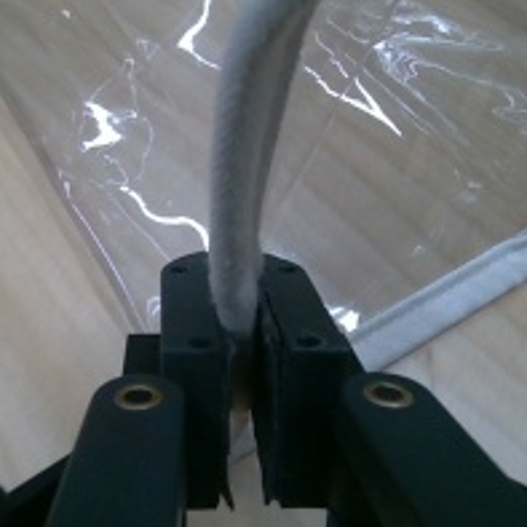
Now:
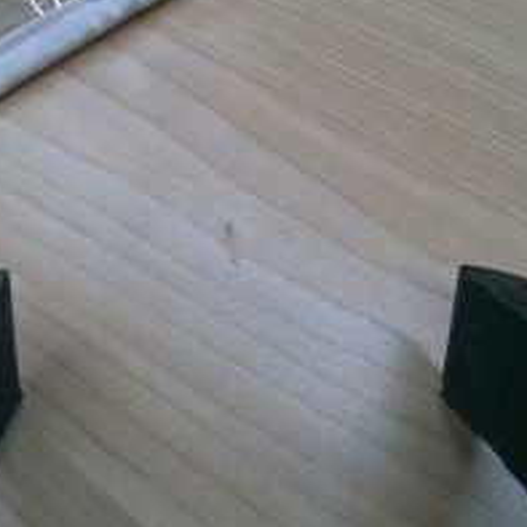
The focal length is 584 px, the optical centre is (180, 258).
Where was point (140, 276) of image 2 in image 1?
hidden
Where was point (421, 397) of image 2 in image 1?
out of view
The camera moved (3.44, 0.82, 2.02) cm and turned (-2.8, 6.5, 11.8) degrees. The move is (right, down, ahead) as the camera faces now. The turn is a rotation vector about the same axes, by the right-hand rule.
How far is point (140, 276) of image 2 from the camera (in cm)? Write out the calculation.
Same point in image 1: hidden, so can't triangulate
Depth ≈ 11.6 cm
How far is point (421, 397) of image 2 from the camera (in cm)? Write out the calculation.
Same point in image 1: out of view, so can't triangulate
Depth ≈ 10.4 cm
